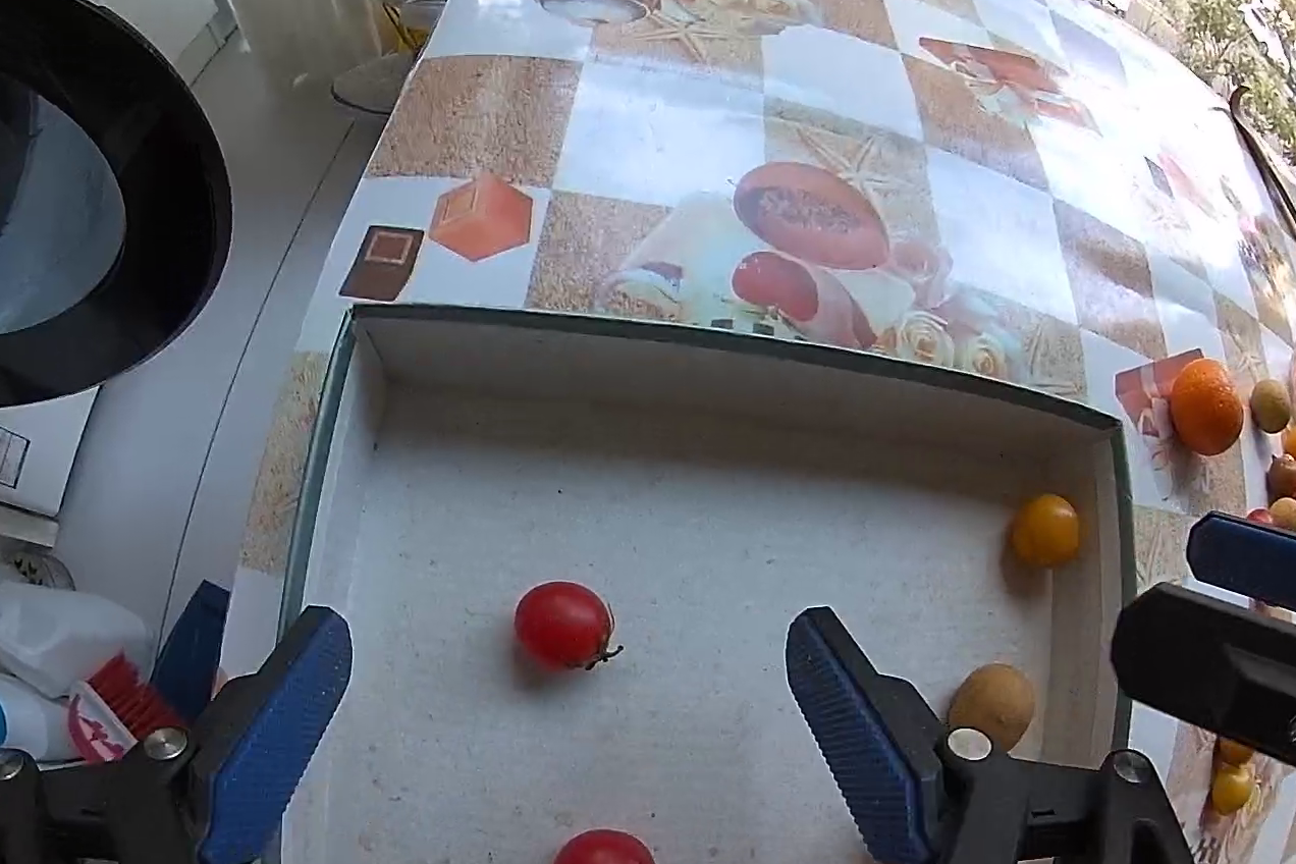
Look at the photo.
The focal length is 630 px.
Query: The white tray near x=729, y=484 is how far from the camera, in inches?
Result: Maybe 6.1 in.
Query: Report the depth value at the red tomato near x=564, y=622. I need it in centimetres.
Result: 12.9 cm, roughly.
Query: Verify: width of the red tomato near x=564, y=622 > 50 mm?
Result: no
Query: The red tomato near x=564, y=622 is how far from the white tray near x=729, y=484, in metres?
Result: Roughly 0.056 m.
